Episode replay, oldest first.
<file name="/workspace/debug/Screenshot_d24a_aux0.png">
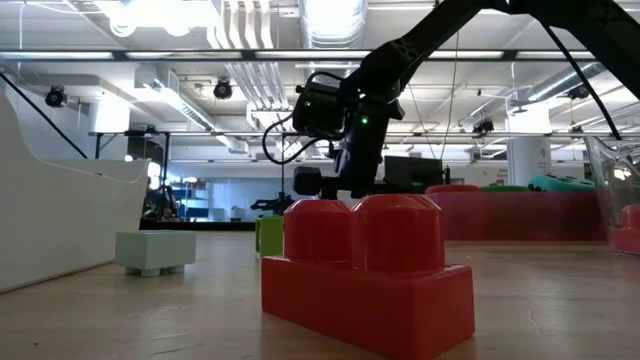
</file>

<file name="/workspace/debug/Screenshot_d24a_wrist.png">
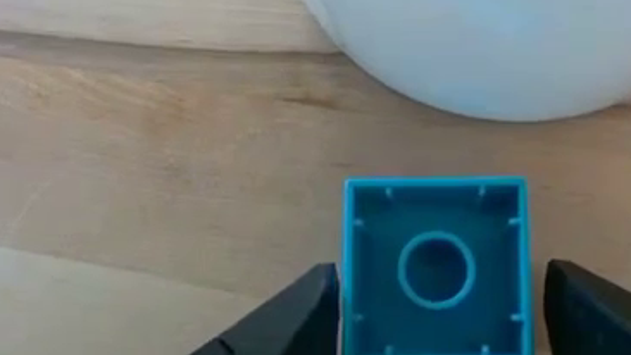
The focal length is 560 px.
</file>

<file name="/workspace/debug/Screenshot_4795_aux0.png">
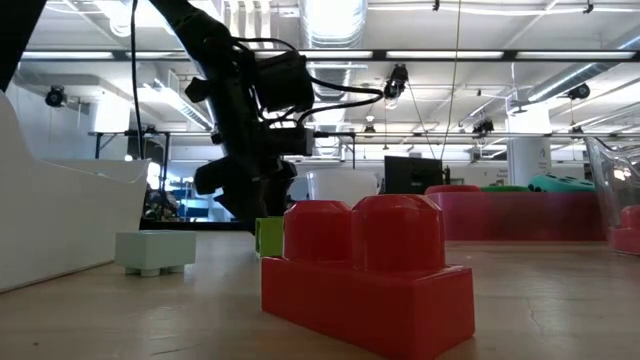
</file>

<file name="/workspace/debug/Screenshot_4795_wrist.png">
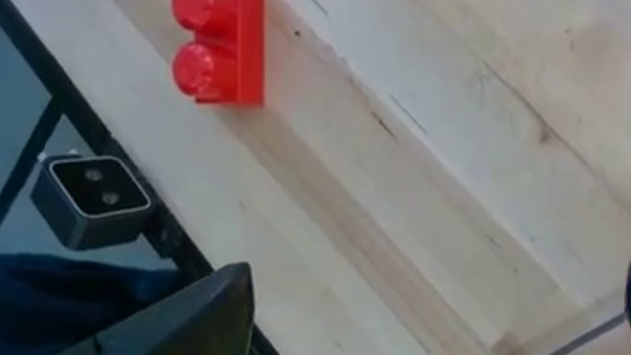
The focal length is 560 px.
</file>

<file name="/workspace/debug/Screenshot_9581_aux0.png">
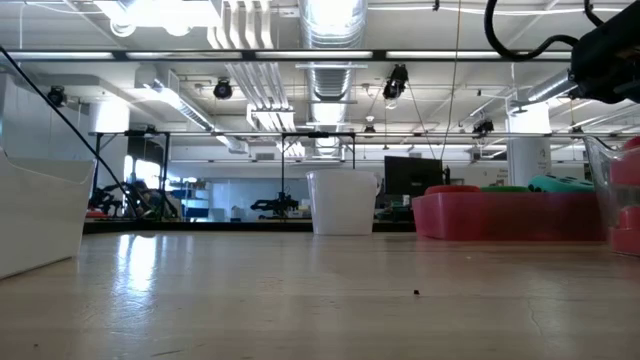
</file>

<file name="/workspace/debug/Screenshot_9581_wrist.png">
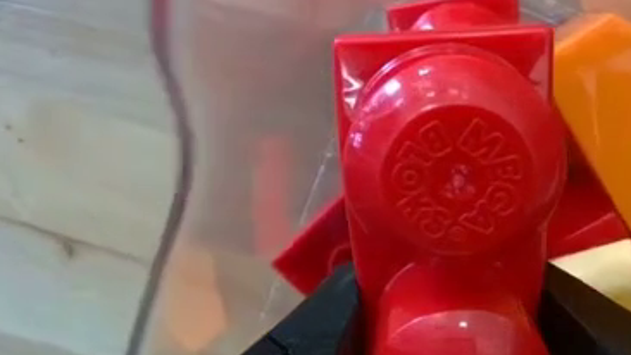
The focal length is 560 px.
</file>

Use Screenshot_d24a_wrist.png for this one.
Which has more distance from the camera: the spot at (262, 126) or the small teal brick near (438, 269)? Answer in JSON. {"result": "spot at (262, 126)"}
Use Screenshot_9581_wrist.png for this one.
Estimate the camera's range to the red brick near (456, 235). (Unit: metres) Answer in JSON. {"result_m": 0.072}
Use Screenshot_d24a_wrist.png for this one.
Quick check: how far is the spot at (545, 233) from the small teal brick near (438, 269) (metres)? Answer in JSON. {"result_m": 0.033}
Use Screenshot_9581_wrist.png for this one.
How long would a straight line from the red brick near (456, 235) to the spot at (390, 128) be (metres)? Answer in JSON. {"result_m": 0.016}
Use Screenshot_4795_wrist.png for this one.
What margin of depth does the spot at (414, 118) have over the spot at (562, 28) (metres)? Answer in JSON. {"result_m": 0.039}
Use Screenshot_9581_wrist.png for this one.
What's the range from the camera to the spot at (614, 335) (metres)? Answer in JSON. {"result_m": 0.068}
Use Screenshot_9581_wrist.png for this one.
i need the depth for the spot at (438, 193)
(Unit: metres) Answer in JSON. {"result_m": 0.071}
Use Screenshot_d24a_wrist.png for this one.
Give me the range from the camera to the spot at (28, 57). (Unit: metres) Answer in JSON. {"result_m": 0.148}
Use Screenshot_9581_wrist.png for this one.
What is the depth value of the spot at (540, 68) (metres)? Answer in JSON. {"result_m": 0.081}
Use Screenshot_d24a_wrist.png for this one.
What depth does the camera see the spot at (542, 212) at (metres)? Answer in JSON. {"result_m": 0.114}
